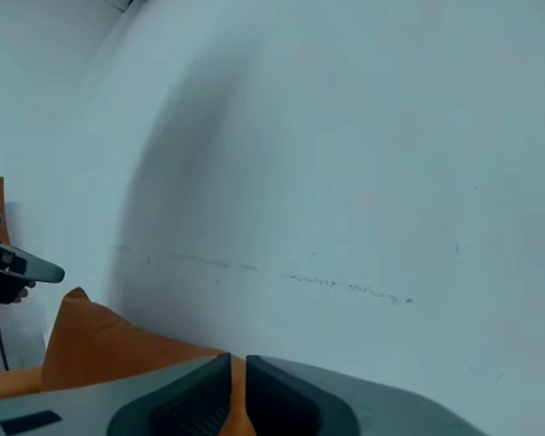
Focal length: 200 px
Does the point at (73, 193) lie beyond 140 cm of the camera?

No

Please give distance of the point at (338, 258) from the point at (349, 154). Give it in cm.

Around 9.4 cm, point to point.

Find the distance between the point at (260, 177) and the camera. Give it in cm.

That's 21.2 cm.

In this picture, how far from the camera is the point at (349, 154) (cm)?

I'd say 18.0 cm.

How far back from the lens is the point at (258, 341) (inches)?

I'd say 6.9 in.

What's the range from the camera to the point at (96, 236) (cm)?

38.5 cm.

